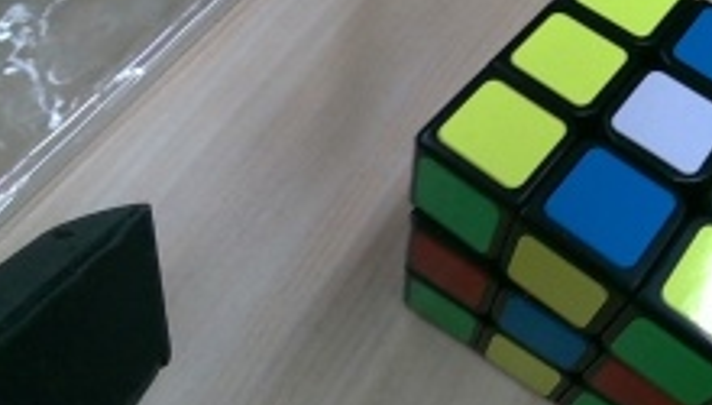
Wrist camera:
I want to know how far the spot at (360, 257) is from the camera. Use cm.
approx. 15.5 cm
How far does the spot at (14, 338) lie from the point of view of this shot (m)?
approx. 0.065 m
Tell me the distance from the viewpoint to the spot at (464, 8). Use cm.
approx. 19.1 cm
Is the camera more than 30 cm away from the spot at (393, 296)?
no
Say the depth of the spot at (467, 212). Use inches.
approx. 4.1 in
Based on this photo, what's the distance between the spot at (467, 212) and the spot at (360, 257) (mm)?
approx. 55 mm
